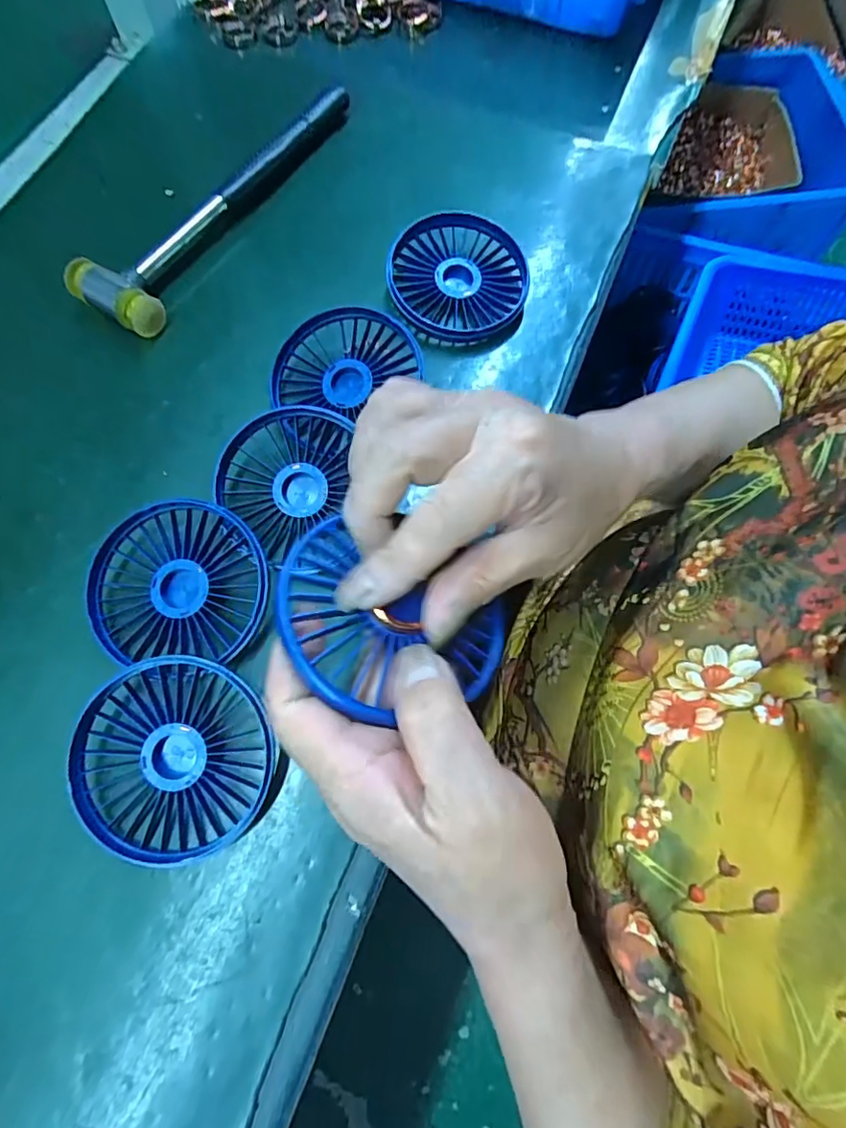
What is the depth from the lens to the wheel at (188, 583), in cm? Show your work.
Edge pixels: (86, 585), (268, 585)
Real size parallel to the image plane ≈ 9.2 cm
Apparent size = 268 - 86 = 182 px
Focal length ≈ 540 px
Distance from the camera = focal length · real size / apparent size = 540 · 9.2 / 182 = 27.3 cm
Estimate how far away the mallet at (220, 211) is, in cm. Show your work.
Edge pixels: (66, 289), (350, 102)
Real size parallel to the image plane ≈ 22.7 cm
Apparent size = √((350 - 66)² + (289 - 102)²) = 340 px
Distance from the camera = focal length · real size / apparent size = 540 · 22.7 / 340 = 36.1 cm
